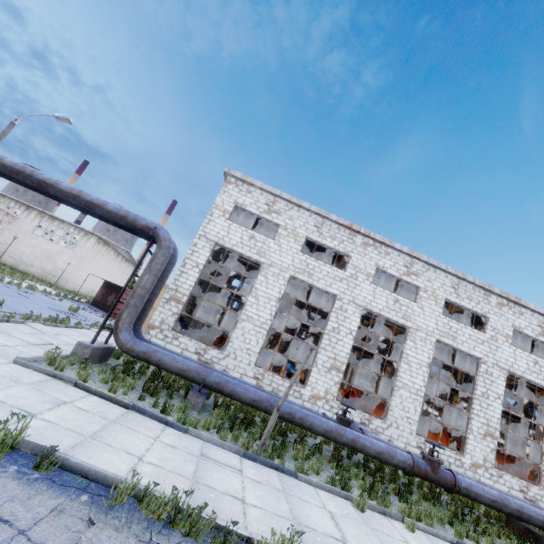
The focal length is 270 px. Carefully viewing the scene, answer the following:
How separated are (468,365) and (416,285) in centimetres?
2515

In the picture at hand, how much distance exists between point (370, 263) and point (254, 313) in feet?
24.1

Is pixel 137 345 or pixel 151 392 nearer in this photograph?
pixel 151 392

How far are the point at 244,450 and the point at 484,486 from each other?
9306 mm

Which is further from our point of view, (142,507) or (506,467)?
(506,467)

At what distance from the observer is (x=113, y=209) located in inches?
396

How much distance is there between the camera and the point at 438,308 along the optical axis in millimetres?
15820

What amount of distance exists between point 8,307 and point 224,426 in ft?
38.3

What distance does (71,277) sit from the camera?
33.8 meters

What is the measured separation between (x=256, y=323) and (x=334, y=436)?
6451mm

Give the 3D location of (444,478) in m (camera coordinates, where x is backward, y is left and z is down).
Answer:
(-9.37, -5.96, 7.13)

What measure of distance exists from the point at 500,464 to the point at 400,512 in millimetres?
15514

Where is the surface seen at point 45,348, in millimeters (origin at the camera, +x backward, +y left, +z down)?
(-8672, 7222, 2453)

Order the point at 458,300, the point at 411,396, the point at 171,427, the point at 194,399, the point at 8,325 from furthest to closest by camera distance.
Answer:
1. the point at 458,300
2. the point at 411,396
3. the point at 8,325
4. the point at 194,399
5. the point at 171,427

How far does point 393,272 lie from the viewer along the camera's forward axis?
52.5 feet

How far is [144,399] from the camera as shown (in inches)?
304

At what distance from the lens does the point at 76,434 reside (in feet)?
15.6

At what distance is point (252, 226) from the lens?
22.3m

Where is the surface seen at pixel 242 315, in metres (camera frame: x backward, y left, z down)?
(-14.18, 1.53, 2.28)

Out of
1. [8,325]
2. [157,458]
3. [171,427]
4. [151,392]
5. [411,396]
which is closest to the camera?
[157,458]

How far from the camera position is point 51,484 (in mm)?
3447

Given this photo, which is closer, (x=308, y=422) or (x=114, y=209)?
(x=308, y=422)

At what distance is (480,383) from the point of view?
1506 cm
